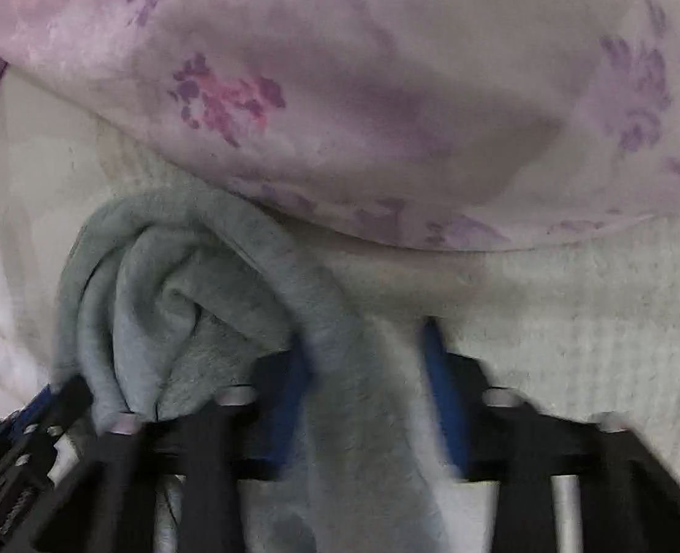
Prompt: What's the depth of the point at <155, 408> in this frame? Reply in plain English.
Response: The z-distance from the camera to the point at <155, 408> is 13.0 cm.

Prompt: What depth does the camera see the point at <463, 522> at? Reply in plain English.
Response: Seen from the camera, the point at <463, 522> lies at a depth of 12.9 cm.

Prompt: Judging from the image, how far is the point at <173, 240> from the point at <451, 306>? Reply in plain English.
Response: The estimated distance from the point at <451, 306> to the point at <173, 240> is 8.9 cm.

